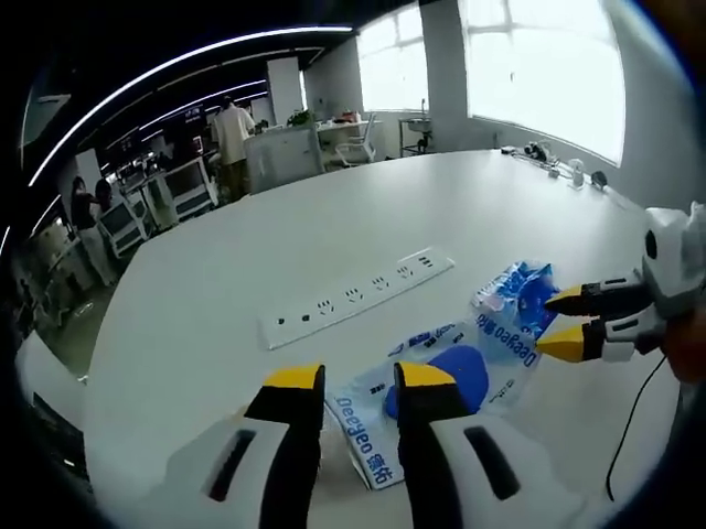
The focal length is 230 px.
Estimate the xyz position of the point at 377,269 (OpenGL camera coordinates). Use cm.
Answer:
(2.7, -1.1, -35.0)

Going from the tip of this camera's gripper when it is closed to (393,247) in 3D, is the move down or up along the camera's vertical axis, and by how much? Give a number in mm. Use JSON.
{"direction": "up", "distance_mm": 76}

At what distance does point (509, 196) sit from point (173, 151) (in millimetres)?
2498

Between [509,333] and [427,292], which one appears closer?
[509,333]

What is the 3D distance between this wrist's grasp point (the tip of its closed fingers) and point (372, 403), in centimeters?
10.1

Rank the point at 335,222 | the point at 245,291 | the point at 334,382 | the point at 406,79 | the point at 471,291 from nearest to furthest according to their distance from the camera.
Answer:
1. the point at 334,382
2. the point at 471,291
3. the point at 245,291
4. the point at 335,222
5. the point at 406,79

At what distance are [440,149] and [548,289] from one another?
290.4cm

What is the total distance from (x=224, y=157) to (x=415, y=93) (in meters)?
2.618

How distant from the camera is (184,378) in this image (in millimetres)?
208

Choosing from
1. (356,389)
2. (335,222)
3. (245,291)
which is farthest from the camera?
(335,222)

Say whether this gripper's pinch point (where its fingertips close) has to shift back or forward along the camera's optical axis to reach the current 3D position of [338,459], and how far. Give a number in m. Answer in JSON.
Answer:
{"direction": "forward", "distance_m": 0.026}

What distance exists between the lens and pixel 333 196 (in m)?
0.602

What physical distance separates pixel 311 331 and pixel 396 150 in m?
3.610

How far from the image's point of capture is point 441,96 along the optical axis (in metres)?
2.175

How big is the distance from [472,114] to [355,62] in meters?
2.802

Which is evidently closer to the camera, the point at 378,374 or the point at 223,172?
the point at 378,374

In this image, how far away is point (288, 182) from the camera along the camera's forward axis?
1250 mm

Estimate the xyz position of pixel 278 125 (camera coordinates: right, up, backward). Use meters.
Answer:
(-1.876, 3.171, -4.461)

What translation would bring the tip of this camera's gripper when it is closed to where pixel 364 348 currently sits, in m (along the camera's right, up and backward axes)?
(0.008, -0.046, -0.122)

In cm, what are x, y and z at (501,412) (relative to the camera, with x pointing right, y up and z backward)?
(13.2, -14.0, -15.3)

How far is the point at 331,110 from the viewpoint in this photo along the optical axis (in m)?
4.698

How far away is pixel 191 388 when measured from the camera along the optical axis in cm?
19.9

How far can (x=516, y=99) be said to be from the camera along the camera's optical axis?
1.440 m

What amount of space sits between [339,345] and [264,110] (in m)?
6.059

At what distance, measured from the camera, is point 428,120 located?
92.83 inches

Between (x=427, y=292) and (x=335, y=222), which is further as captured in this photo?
(x=335, y=222)

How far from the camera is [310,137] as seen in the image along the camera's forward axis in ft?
3.980
